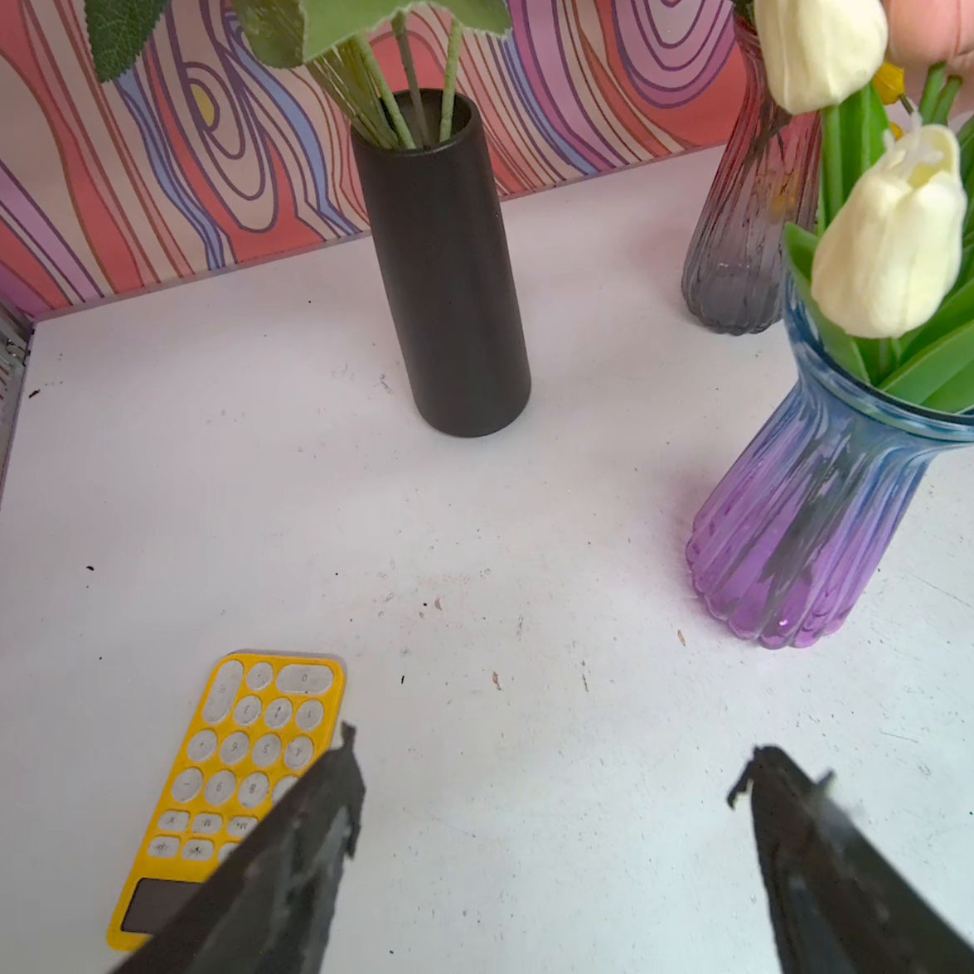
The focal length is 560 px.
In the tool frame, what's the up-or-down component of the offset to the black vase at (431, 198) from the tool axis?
Up by 7.4 cm.
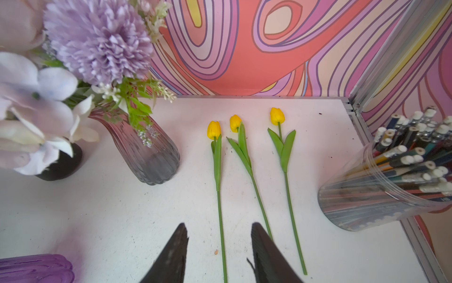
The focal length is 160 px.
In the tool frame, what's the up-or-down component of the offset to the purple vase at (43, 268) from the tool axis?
Down by 18.3 cm.
